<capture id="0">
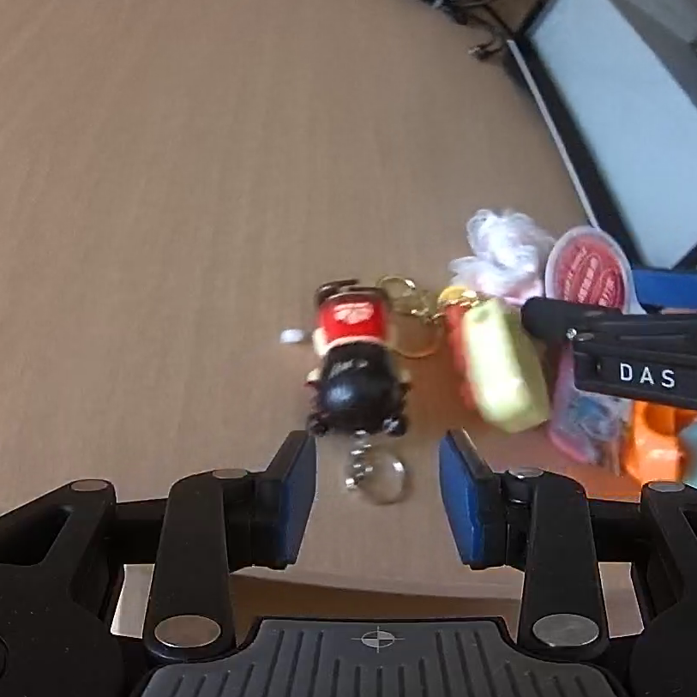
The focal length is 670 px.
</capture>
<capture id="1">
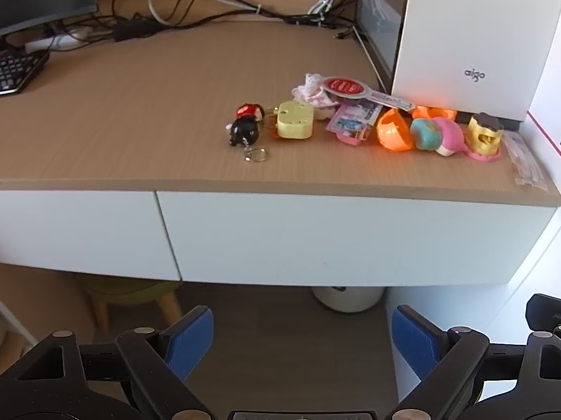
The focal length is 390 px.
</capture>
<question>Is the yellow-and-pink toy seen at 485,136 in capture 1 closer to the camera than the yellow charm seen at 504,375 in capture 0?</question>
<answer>No</answer>
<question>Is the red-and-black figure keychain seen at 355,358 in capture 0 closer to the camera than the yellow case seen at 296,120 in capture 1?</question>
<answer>Yes</answer>
